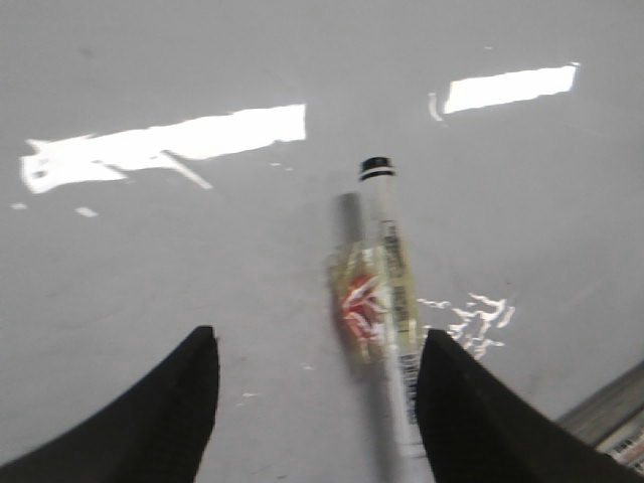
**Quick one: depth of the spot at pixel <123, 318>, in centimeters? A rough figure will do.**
17

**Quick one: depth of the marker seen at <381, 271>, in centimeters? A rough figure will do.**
19

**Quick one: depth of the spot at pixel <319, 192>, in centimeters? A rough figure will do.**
21

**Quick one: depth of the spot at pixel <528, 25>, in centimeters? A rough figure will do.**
32

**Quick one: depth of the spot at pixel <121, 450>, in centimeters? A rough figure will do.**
7

